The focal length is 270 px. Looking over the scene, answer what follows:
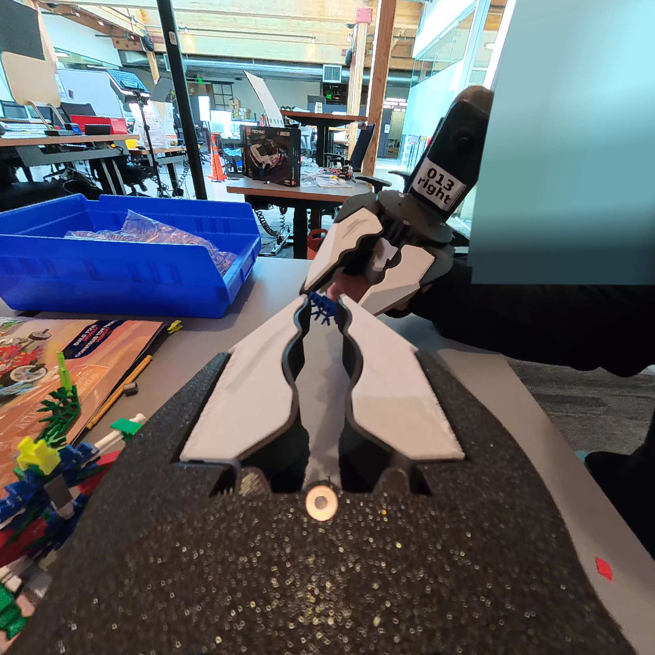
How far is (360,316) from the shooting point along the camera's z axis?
11.4 centimetres

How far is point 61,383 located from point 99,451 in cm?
12.7

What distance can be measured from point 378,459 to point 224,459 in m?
0.037

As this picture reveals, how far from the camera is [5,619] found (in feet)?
0.307

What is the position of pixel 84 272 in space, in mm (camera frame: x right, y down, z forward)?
(-278, -63, 313)

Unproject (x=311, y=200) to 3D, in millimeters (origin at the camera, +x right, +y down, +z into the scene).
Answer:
(-84, -691, 1490)

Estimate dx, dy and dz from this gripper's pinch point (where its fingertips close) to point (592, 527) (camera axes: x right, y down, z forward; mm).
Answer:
(181, 152, 36)

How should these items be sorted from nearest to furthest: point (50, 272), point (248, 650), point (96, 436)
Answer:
1. point (248, 650)
2. point (96, 436)
3. point (50, 272)

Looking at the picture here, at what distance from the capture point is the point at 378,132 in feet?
10.701

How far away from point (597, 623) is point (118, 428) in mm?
182

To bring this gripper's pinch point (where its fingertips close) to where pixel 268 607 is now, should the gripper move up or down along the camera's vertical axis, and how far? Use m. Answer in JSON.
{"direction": "down", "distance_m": 0.056}

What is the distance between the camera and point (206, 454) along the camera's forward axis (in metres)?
0.063

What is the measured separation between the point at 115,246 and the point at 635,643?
0.484 m

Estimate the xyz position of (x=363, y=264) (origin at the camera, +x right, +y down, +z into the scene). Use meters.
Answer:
(0.031, -0.054, 0.236)

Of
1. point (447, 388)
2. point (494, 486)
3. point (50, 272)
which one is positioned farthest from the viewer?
point (50, 272)

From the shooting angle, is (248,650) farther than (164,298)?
No

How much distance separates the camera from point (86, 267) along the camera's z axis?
0.309 metres

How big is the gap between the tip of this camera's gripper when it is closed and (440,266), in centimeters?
10.3

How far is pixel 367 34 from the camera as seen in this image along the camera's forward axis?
4.999 meters

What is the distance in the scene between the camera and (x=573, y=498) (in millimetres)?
203

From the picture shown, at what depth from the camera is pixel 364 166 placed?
3.555 metres

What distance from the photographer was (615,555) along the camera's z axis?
175 millimetres

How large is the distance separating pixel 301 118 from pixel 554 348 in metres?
2.588

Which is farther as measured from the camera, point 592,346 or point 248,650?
point 592,346

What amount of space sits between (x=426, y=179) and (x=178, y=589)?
27.2 cm

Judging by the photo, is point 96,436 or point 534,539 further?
point 96,436

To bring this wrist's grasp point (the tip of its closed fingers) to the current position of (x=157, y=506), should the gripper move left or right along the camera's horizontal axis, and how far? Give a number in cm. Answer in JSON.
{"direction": "left", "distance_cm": 3.4}
